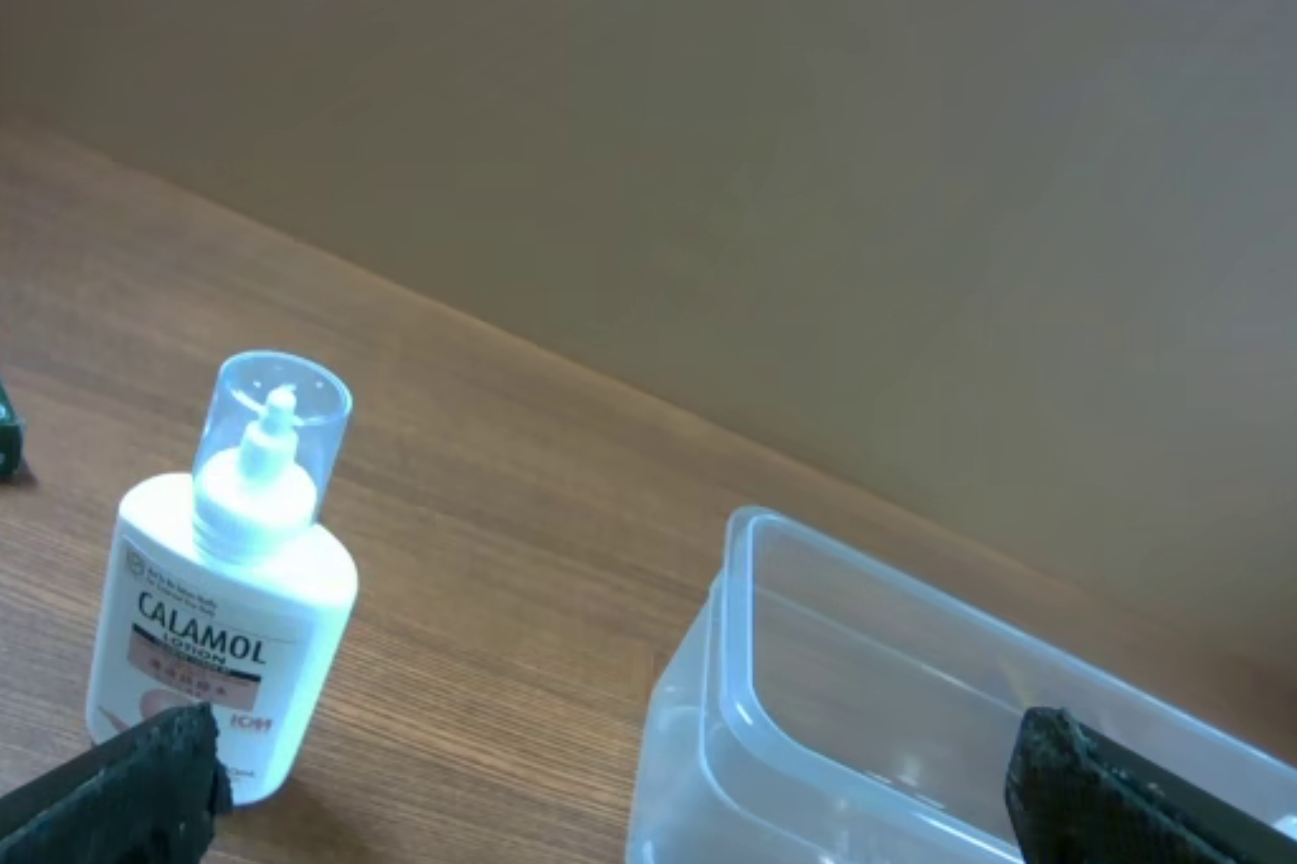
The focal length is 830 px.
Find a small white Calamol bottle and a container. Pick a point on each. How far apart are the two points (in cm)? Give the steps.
Small white Calamol bottle: at (231, 578), depth ≈ 19.3 cm
Container: at (847, 692), depth ≈ 36.7 cm
Difference in the image plane ≈ 20.7 cm
Depth difference = 36.7 - 19.3 = 17.4 cm
Straight-line distance = √(difference in the image plane² + depth difference²) = √(20.7² + 17.4²) = 27.0 cm
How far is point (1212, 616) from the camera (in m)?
0.727
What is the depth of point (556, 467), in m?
0.485
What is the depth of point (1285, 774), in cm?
35.1
